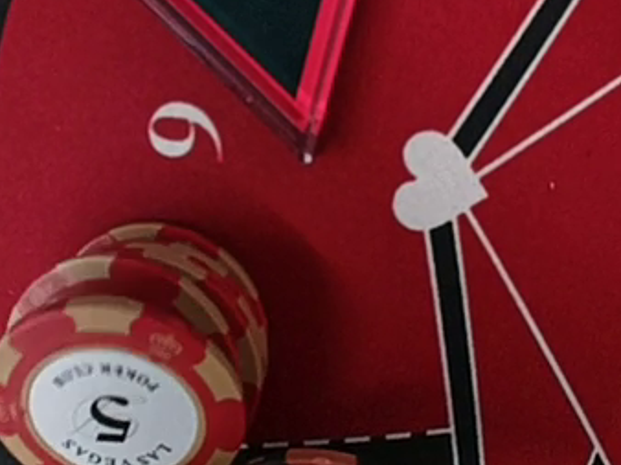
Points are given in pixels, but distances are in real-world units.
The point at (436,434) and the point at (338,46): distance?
~2.8 inches
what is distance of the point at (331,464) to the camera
Depth: 3.5 inches.
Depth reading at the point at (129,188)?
It's roughly 4.1 inches from the lens.
